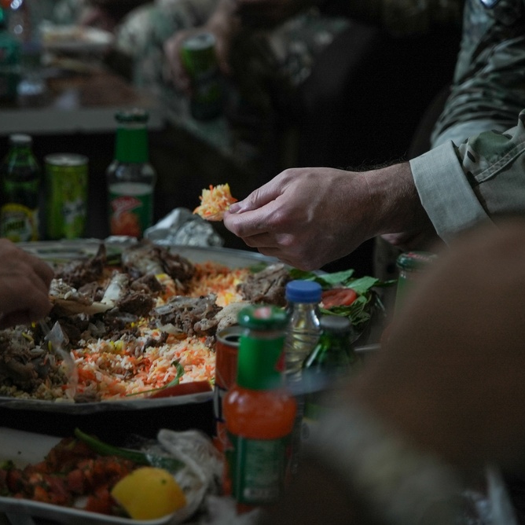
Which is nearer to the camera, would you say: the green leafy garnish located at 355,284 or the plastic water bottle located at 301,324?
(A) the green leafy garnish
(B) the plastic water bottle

B

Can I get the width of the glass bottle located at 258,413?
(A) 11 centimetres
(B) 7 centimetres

B

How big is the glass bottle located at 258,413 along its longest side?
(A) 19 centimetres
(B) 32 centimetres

A

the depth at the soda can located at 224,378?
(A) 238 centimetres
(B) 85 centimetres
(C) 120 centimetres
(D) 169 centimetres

C

